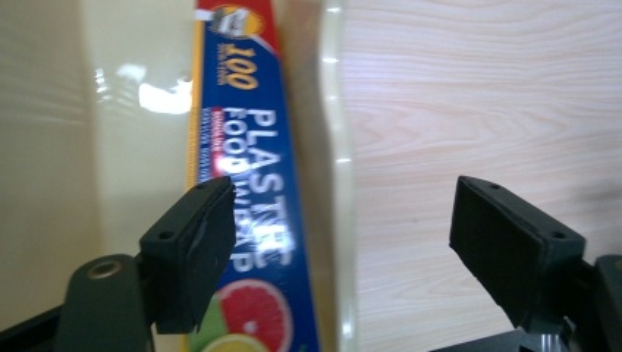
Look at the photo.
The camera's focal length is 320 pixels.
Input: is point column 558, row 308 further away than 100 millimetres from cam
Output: nope
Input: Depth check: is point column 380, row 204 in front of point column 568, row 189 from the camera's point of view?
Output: yep
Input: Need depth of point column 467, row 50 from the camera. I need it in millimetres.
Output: roughly 325 millimetres
